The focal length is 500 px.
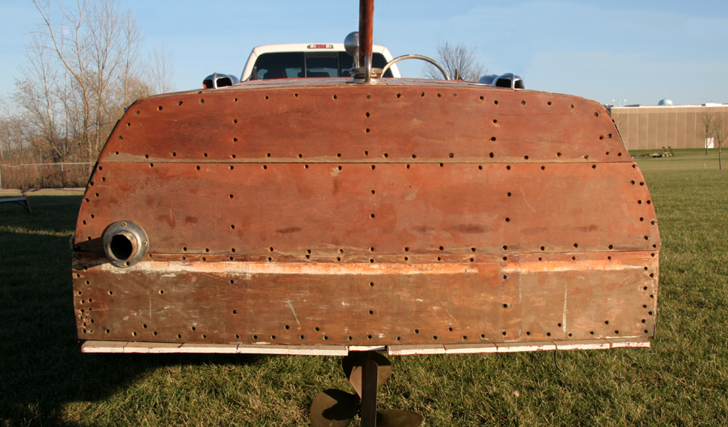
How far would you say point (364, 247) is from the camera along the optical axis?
2236 mm

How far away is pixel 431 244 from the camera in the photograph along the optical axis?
223cm

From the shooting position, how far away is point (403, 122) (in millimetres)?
2227

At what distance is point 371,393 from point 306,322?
57cm

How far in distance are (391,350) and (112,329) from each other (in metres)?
1.28

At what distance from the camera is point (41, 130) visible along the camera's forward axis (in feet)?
106

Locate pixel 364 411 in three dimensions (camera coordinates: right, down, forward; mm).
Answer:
(2, 1005, 2520)

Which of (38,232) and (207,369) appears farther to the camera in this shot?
(38,232)

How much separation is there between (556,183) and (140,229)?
1.88 m

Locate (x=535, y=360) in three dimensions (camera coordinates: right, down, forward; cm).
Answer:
(132, 113, 382)

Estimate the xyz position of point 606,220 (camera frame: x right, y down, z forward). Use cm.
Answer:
(109, 3, 224)

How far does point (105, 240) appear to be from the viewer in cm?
213

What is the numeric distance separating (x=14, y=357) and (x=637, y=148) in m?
79.1

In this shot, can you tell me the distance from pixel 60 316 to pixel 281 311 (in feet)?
12.0

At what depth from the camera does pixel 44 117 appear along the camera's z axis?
105 ft

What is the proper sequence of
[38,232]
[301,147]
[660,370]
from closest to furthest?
[301,147]
[660,370]
[38,232]

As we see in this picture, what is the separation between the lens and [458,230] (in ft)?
7.33

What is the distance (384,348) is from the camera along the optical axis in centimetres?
224

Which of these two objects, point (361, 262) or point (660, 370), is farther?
point (660, 370)

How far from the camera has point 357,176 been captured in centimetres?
223

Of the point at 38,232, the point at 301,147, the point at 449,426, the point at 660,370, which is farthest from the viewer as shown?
the point at 38,232

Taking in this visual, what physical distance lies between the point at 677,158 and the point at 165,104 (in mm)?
57759
